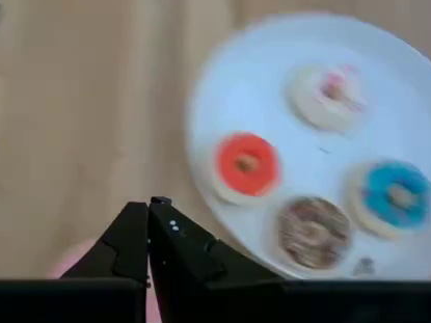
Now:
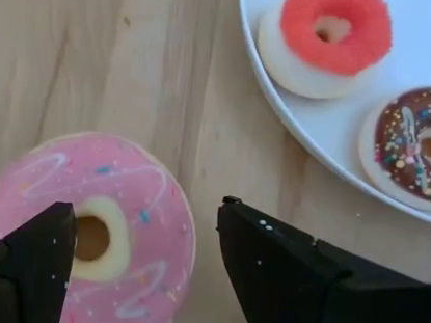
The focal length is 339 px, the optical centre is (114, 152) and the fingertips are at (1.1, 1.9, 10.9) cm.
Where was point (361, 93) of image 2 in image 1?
[267, 200]
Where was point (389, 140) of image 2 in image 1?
[285, 232]
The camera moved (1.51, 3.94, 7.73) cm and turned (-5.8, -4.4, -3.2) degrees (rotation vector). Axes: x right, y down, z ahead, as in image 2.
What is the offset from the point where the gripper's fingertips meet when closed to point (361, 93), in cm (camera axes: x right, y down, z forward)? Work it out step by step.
Same point in image 1: (267, 200)
Lens distortion: small
With the camera's turn undone = (267, 200) rotated by (5.8, 4.4, 3.2) degrees = (296, 176)
Disparity in y = 176 − 93 = 83 px
Pixels from centre = 176 − 152 = 24 px
Depth = (focal length × move down − pixels from centre × move ahead) / disparity = (339 × 3.94 − 24 × 7.73) / 83 = (1335.66 − 185.52) / 83 = 1150.14 / 83 = 13.9 cm
Right of the camera ≈ 10.3 cm
Down from the camera ≈ -2.4 cm
From the fingertips = (right, down, depth) − fingertips = (10.3, -2.4, 13.9) − (1.1, 1.9, 10.9) = (9.2, -4.3, 3.0) cm
Between the fingers? no
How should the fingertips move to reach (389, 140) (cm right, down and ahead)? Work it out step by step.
Same point in image 1: (285, 232)
Lens distortion: small
With the camera's turn undone = (285, 232) rotated by (5.8, 4.4, 3.2) degrees = (311, 209)
Disparity in x = 311 − 389 = -78 px
Pixels from centre = 311 − 114 = 197 px
Depth = (focal length × move right − pixels from centre × move ahead) / disparity = (339 × 1.51 − 197 × 7.73) / (-78) = (511.89 − 1522.81) / (-78) = -1010.92 / (-78) = 13.0 cm
Right of the camera = (x − centre x) × depth / focal length = (389 − 114) × 13.0 / 339 = 10.5 cm
Down from the camera = (y − centre y) × depth / focal length = (140 − 152) × 13.0 / 339 = -0.5 cm
From the fingertips = (right, down, depth) − fingertips = (10.5, -0.5, 13.0) − (1.1, 1.9, 10.9) = (9.4, -2.4, 2.1) cm
Between the fingers? no
